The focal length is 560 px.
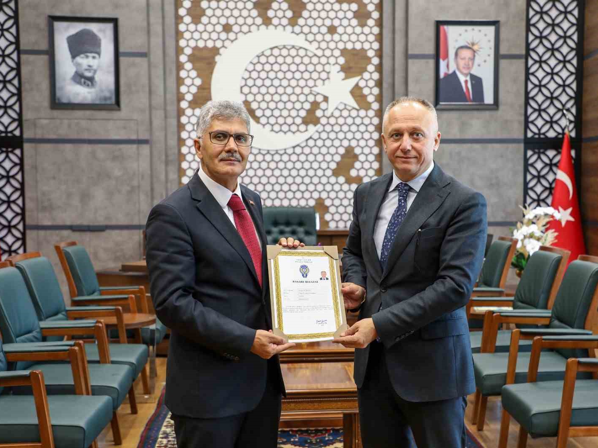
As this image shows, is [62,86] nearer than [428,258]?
No

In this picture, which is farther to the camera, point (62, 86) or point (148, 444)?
point (62, 86)

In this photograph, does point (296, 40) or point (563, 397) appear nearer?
point (563, 397)

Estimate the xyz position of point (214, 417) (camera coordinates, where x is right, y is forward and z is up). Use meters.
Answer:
(-0.25, 1.63, -0.57)

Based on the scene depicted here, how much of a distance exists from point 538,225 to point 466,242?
128 inches

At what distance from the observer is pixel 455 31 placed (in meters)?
6.14

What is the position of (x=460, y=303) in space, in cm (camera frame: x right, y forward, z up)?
(51, 174, -25)

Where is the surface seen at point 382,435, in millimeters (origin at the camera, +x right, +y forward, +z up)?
(279, 1863, -709)

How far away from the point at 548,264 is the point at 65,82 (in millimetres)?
5124

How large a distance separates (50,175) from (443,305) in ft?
17.8

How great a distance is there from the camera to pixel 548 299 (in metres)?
3.51

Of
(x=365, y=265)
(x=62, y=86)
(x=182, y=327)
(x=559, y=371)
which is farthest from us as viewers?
(x=62, y=86)

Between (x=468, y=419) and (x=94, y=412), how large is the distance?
2.28 metres

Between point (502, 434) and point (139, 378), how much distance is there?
282cm

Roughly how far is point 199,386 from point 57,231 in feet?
16.7

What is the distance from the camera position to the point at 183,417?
168 centimetres

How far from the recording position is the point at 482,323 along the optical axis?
4171mm

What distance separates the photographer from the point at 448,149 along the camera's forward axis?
246 inches

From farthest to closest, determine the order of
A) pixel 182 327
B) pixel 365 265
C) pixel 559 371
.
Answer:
pixel 559 371 → pixel 365 265 → pixel 182 327

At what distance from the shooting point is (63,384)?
286 centimetres

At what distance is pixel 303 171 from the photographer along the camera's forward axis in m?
6.38

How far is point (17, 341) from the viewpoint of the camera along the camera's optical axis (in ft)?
9.89

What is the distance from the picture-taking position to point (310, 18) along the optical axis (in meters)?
6.28
